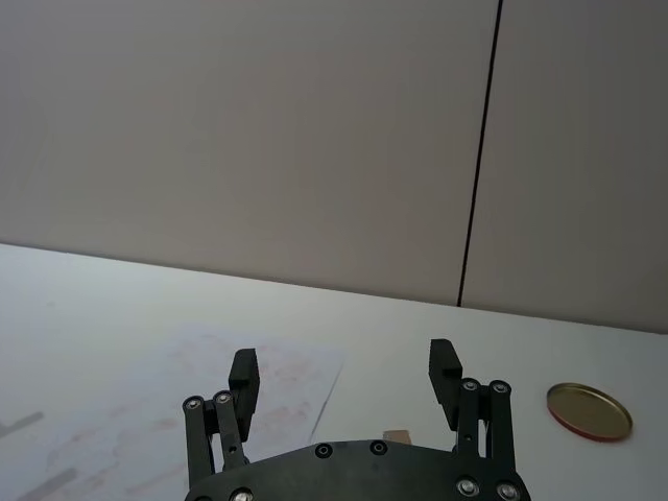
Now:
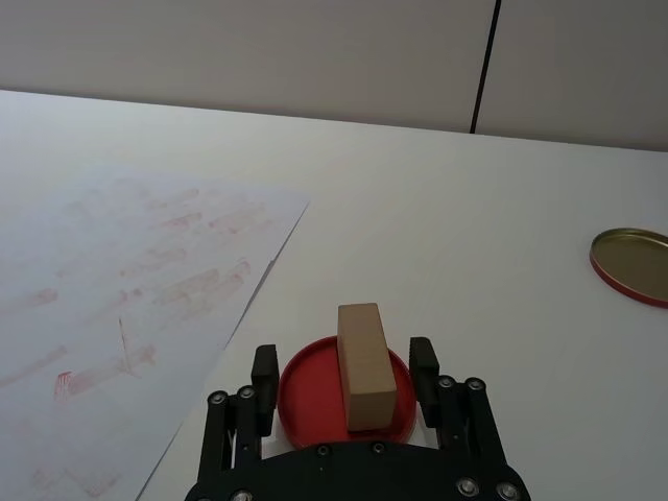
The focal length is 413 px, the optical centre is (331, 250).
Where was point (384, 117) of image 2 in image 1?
[395, 292]
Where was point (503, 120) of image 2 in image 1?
[481, 298]
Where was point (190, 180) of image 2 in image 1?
[256, 337]
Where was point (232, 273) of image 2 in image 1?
[297, 410]
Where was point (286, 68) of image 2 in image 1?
[324, 256]
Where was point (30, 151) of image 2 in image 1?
[132, 310]
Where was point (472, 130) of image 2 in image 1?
[459, 303]
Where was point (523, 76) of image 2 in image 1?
[492, 271]
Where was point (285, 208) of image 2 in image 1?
[329, 362]
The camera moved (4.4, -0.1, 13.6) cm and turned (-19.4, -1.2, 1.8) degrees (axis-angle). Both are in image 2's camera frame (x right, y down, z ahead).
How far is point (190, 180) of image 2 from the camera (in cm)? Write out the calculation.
Same point in image 1: (256, 337)
Lens distortion: small
Without the rotation = (256, 337) rotated by (19.4, 1.2, -1.8) degrees = (266, 198)
Shift in x = 266 - 190 = 76 px
Pixels from centre = 266 - 331 = -65 px
Depth = (focal length * move right - pixels from centre * move ahead) / shift = (413 * 4.4 - (-65) * 13.6) / 76 = (1817.2 - (-884)) / 76 = 2701.2 / 76 = 35.5 cm
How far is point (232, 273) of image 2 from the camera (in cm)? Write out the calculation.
Same point in image 1: (297, 410)
Lens distortion: small
Without the rotation = (297, 410) rotated by (19.4, 1.2, -1.8) degrees = (310, 263)
Shift in x = 310 - 232 = 78 px
Pixels from centre = 310 - 331 = -21 px
Depth = (focal length * move right - pixels from centre * move ahead) / shift = (413 * 4.4 - (-21) * 13.6) / 78 = (1817.2 - (-285.6)) / 78 = 2102.8 / 78 = 27.0 cm
